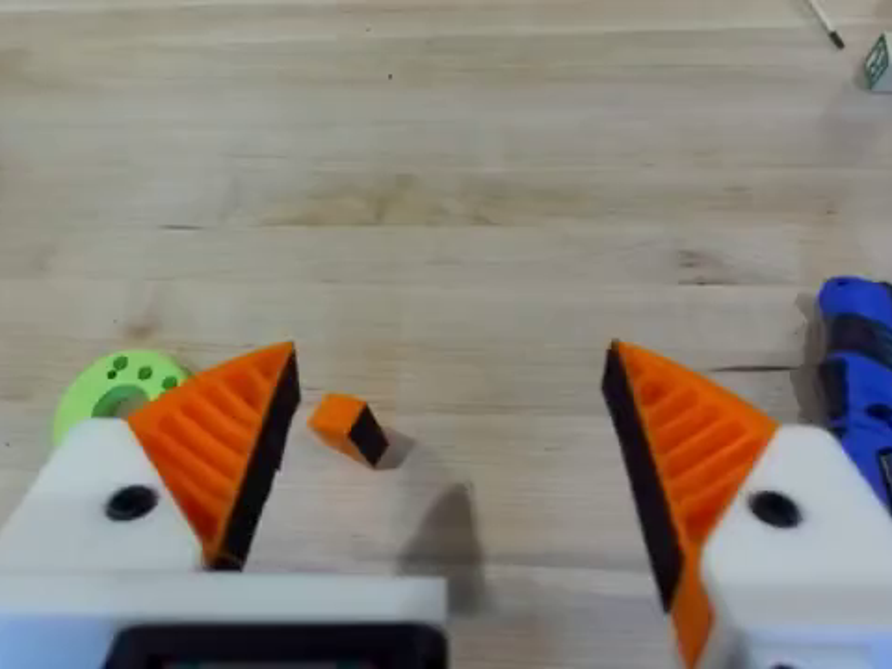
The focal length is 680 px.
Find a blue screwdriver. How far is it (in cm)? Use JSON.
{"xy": [878, 419], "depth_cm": 37.6}
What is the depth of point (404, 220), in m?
0.49
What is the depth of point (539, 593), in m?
0.38
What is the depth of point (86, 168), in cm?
53.6
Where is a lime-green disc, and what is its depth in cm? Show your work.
Position in the image: (118, 389)
Edges: (54, 413), (172, 358)
Span in pixels = √((172 − 54)² + (413 − 358)²) = 130 px
Actual span ≈ 8.1 cm
Distance from the camera = focal length × actual span ÷ span in pixels = 680 × 8.1 ÷ 130 = 42.4 cm
